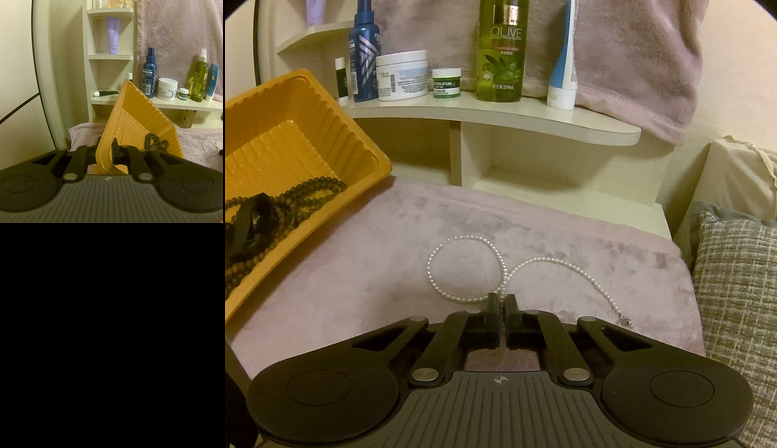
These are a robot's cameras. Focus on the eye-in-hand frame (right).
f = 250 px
Are the camera and the white cream jar near <402, 75> separated by more than 0.1 meters?

Yep.

Please determine whether the mauve towel near <362, 248> is closer to the camera than the small green jar near <447, 82>.

Yep.

From the camera's point of view, is pixel <678, 284> more than 0.09 meters away?

Yep.

the depth at the white shelf near <501, 116>? A rough figure will do.

0.20 meters.

Is the camera closer to the tube near <565, 51> than to pixel <312, 338>?

Nope.

